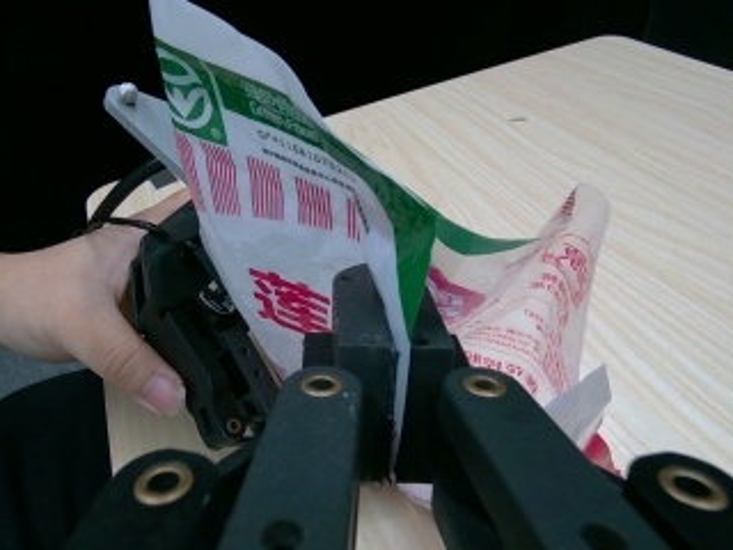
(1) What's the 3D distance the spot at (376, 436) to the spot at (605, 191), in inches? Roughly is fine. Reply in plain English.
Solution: As the crow flies, the spot at (376, 436) to the spot at (605, 191) is 14 in.
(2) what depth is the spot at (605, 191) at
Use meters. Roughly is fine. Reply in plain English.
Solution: The spot at (605, 191) lies at roughly 0.37 m from the camera.
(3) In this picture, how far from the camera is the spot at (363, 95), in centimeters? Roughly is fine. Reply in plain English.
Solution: The distance from the camera to the spot at (363, 95) is 89 cm.
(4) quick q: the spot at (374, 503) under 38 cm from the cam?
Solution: yes
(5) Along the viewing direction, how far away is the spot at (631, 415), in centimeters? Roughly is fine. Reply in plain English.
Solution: The depth of the spot at (631, 415) is 24 cm.
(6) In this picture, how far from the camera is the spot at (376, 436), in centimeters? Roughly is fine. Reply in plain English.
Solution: The spot at (376, 436) lies at roughly 8 cm from the camera.
